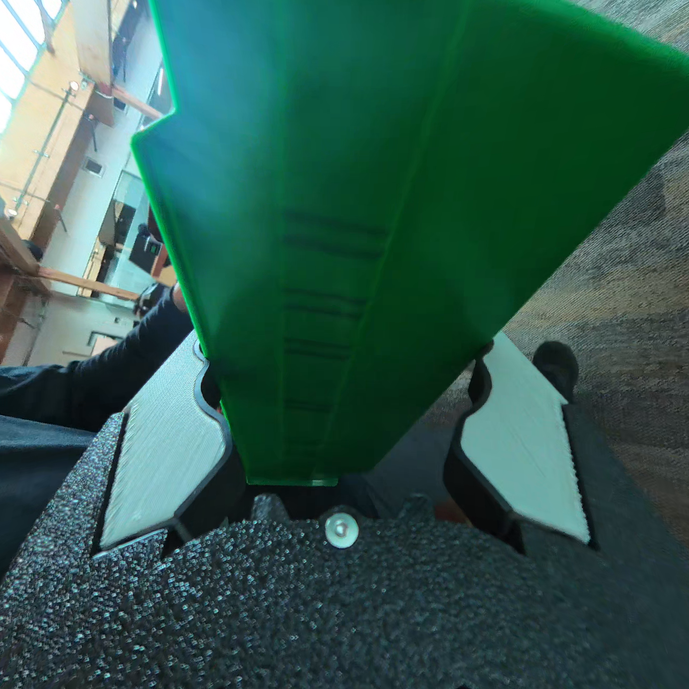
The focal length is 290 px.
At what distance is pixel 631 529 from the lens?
5.6 centimetres

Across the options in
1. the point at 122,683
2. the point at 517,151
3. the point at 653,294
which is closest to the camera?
the point at 122,683

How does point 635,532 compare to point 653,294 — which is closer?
point 635,532

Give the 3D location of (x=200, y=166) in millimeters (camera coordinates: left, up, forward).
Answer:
(31, 38, 61)

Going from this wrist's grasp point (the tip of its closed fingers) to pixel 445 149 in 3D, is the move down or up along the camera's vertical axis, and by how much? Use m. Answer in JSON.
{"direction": "up", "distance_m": 0.026}

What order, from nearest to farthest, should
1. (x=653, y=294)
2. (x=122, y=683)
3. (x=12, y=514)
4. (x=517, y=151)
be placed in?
(x=122, y=683)
(x=517, y=151)
(x=12, y=514)
(x=653, y=294)

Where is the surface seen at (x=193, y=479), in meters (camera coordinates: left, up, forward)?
(0.033, -0.030, 0.064)

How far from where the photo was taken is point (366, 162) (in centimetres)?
6.1

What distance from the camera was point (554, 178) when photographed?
64mm

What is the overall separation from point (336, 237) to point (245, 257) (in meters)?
0.025

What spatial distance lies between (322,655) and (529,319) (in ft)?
3.760

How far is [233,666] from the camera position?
0.123 ft

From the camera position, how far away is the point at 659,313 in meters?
0.740

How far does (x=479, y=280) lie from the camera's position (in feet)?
0.277

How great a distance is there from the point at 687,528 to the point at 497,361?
3.115 ft

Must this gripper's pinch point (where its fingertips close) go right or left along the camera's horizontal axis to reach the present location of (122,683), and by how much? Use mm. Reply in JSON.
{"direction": "left", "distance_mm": 27}

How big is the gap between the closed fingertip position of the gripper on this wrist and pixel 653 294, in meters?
1.019

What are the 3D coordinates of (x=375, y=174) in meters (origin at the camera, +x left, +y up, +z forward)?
(-0.007, 0.037, 0.063)

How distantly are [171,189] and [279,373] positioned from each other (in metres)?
0.071

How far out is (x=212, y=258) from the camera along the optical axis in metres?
0.077

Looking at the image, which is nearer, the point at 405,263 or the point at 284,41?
the point at 284,41

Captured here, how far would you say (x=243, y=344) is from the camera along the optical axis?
0.103 m

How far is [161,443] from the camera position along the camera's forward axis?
0.071 meters

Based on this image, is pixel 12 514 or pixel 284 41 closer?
pixel 284 41

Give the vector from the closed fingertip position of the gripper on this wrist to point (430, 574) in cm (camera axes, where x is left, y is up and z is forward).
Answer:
(-1.4, -5.1, -10.7)

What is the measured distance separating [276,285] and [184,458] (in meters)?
0.050

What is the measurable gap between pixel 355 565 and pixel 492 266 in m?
0.078
